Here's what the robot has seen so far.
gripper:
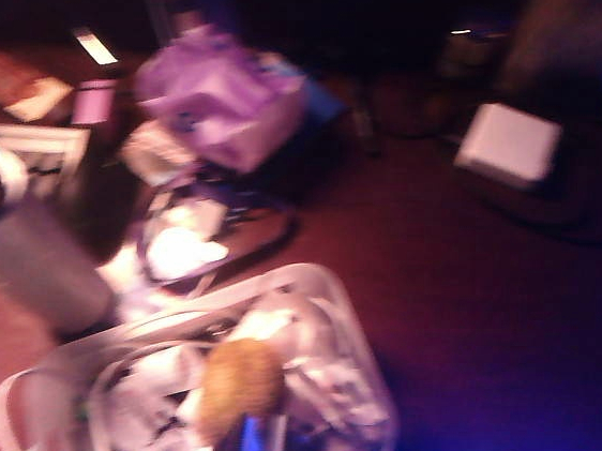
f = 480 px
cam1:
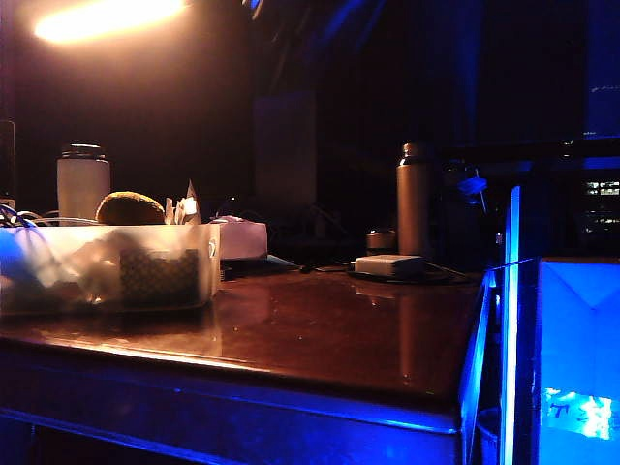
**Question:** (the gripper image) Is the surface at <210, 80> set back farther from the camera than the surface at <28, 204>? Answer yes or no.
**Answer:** yes

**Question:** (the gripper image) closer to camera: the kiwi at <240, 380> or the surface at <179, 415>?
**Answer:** the kiwi at <240, 380>

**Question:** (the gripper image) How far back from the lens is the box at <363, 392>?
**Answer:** about 12.5 inches

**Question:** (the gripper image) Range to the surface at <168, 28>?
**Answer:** about 21.5 inches

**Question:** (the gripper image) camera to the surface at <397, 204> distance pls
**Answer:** about 19.5 inches

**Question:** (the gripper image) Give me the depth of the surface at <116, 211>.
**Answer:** about 18.6 inches

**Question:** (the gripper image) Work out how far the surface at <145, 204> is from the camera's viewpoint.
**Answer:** about 19.2 inches

